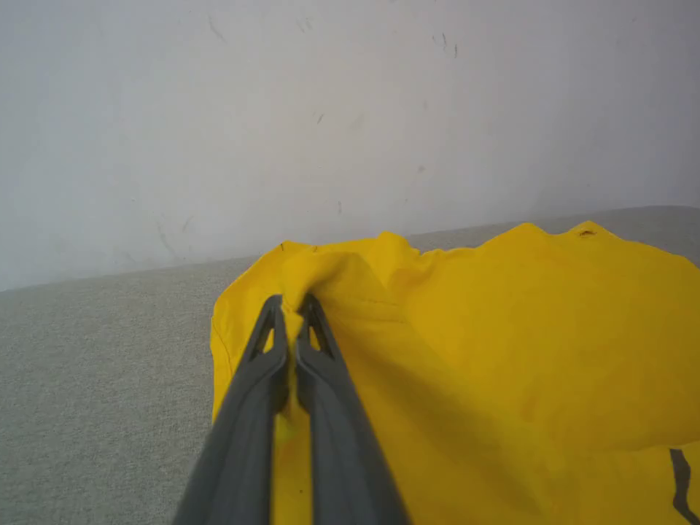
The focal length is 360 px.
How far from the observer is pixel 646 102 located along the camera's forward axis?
59.3 cm

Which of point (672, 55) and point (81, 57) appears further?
point (672, 55)

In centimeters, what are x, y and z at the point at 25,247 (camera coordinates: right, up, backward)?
(-45.5, 2.0, -44.3)

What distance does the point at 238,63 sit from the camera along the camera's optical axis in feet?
1.329

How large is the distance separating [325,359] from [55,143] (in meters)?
0.503

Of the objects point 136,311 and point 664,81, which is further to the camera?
point 664,81

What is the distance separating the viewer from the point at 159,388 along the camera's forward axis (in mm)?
226

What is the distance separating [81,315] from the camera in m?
0.298

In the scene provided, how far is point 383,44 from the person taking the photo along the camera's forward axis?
440 millimetres

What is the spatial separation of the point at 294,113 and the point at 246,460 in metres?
0.462

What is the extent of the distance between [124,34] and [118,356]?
35.0cm

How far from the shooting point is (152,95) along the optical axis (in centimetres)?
39.6

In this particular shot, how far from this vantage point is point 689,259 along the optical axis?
1.254ft

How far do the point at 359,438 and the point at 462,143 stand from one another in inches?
21.68

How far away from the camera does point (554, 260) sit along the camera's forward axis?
353 mm

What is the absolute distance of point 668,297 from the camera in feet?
0.976

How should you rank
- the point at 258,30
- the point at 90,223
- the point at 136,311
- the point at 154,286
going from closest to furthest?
the point at 136,311
the point at 154,286
the point at 258,30
the point at 90,223

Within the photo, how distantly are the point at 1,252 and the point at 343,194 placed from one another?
1.630ft

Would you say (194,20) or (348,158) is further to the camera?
(348,158)

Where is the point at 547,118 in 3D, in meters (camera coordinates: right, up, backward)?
(0.294, 0.216, -0.561)

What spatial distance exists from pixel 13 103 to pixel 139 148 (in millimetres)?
145

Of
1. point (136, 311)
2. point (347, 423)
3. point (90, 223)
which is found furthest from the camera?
point (90, 223)

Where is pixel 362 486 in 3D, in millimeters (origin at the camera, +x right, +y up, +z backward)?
(2, -34, -54)
